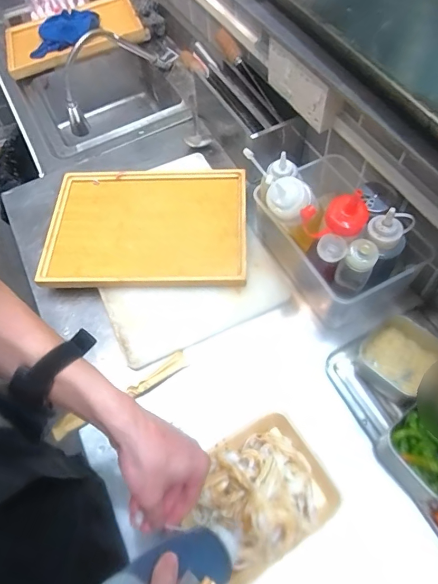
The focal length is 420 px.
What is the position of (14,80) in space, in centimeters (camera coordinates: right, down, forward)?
(-56.5, -58.4, 115.1)

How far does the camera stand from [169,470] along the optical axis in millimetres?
408

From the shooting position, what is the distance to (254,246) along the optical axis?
31.14 inches

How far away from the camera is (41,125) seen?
106.0 cm

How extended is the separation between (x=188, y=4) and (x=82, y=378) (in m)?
1.11

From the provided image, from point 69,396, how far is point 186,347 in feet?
1.04

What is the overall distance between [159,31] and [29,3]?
1.692 feet

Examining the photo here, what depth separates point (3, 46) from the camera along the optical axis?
124.1 cm

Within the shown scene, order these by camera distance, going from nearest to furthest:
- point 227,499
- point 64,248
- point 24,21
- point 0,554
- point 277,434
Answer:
point 0,554 → point 227,499 → point 277,434 → point 64,248 → point 24,21

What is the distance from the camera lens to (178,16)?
48.96 inches

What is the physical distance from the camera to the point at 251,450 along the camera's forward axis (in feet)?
1.97

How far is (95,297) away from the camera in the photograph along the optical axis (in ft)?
2.49

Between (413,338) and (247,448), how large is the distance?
31.5 centimetres

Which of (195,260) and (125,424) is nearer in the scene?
(125,424)

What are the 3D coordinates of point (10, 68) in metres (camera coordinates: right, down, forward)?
(-0.570, -0.612, 1.142)

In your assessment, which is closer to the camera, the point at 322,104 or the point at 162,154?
the point at 322,104

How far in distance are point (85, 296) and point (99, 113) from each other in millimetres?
853

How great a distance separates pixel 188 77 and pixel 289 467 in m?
1.00

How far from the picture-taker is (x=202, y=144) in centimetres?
94.8

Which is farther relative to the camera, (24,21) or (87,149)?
(24,21)

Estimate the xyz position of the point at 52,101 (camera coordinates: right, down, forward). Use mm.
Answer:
(-482, -551, 1207)

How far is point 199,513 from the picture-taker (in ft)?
1.84

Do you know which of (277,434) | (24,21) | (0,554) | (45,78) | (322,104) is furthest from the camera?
(24,21)
